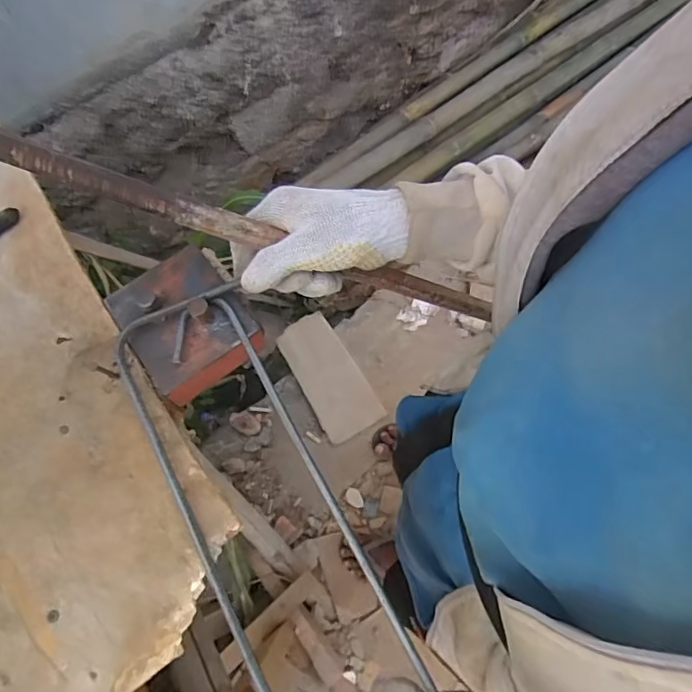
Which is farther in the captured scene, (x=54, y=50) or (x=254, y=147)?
(x=254, y=147)

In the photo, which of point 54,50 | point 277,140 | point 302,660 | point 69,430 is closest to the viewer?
point 69,430

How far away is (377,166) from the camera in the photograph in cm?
175.0

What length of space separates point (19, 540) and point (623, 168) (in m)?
0.432

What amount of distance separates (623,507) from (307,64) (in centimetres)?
151.0

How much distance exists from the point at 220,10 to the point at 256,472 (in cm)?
116.5

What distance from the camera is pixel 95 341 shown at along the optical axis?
0.401m

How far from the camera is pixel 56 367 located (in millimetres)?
393

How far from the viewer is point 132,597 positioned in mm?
356

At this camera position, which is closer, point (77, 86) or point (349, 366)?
point (77, 86)

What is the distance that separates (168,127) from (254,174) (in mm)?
385

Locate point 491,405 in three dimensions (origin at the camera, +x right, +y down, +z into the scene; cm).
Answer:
(8.9, 3.6, 33.6)

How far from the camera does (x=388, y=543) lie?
1323 millimetres

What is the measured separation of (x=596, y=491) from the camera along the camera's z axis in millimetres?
238

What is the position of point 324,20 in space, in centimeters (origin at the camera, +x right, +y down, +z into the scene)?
(-6.2, -92.4, 139.3)

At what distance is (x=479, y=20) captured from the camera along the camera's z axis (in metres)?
1.909

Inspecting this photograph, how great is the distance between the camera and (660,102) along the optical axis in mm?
222

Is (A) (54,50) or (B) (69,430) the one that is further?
(A) (54,50)

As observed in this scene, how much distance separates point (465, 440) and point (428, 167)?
1.589 metres

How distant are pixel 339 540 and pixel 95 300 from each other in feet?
3.490

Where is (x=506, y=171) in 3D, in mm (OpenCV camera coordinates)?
(119, -132, 393)

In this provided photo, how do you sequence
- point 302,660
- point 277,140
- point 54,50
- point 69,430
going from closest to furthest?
point 69,430 → point 54,50 → point 302,660 → point 277,140

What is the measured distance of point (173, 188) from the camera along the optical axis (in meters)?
1.458
